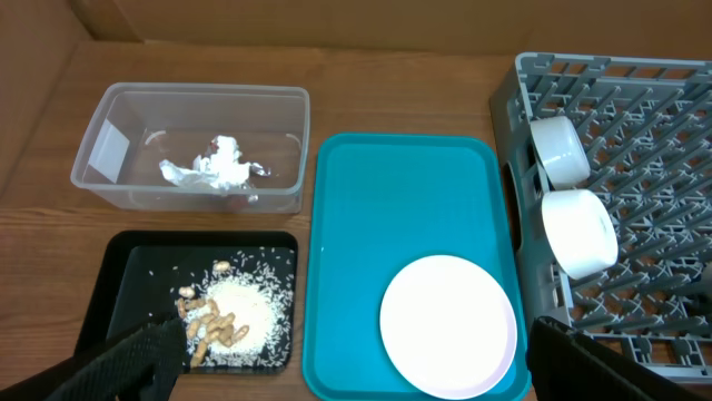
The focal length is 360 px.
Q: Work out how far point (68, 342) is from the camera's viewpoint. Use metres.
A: It's 0.479 m away.
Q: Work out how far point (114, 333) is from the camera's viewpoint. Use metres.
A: It's 0.487 m away.
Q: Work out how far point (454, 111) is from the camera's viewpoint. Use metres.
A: It's 0.677 m away.
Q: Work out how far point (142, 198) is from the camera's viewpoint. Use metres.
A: It's 0.517 m away.
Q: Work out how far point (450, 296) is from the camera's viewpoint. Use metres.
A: It's 0.516 m away.
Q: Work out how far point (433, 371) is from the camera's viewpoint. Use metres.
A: It's 0.473 m away.
